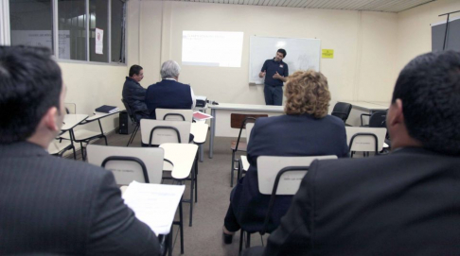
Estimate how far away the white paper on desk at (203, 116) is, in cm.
382.3
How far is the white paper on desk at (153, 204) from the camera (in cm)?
120.1
